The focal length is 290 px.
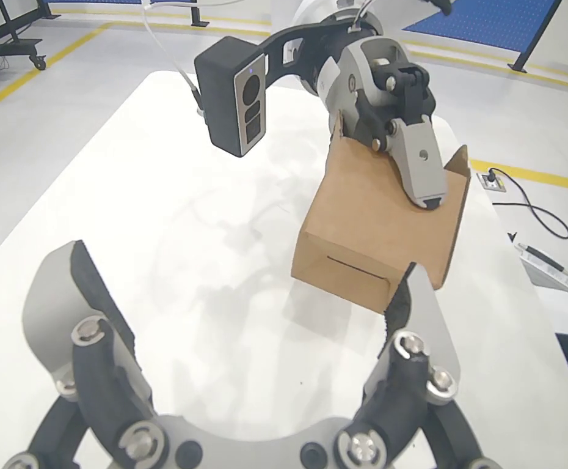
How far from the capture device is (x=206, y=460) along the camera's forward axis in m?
0.052

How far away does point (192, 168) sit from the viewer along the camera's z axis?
396 millimetres

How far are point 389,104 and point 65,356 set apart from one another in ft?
0.658

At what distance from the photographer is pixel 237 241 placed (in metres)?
0.326

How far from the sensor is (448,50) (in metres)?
2.816

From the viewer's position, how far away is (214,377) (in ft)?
0.747

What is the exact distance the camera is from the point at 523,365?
11.12 inches

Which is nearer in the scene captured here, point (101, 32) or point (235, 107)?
point (235, 107)

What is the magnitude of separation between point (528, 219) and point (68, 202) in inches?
69.03

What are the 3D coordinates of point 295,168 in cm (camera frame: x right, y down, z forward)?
(1.7, -9.4, 43.0)

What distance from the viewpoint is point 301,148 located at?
464 mm

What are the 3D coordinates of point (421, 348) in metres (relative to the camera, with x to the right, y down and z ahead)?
(0.039, 0.033, 0.085)

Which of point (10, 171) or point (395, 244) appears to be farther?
point (10, 171)

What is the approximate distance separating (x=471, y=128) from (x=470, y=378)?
207.5 centimetres

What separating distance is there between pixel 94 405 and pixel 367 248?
14.0 centimetres

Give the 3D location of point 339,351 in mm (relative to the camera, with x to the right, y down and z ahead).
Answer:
(50, 105, 262)

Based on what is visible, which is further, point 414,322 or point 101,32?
point 101,32

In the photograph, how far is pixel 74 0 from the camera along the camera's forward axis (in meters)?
2.540

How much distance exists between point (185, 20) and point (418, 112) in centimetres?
328.2

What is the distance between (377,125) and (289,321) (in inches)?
7.05

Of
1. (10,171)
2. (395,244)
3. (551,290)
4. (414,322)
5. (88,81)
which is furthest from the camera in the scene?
(88,81)

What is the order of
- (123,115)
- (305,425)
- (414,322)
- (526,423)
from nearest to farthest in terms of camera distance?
1. (414,322)
2. (305,425)
3. (526,423)
4. (123,115)

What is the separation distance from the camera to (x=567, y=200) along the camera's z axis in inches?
60.93
